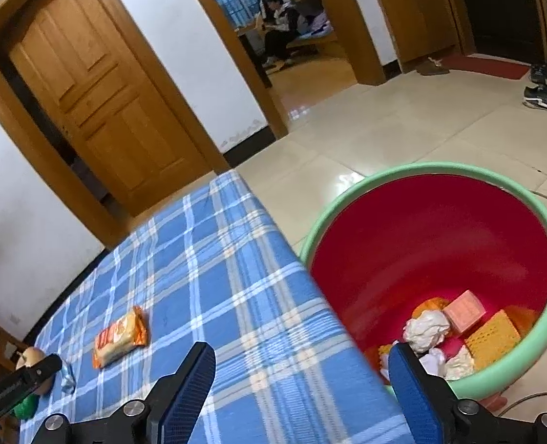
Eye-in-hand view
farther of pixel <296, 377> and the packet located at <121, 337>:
the packet located at <121, 337>
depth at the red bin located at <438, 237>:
330 mm
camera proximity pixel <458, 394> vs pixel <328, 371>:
pixel <458, 394>
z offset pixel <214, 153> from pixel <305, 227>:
672 mm
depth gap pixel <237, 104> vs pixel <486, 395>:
1647 mm
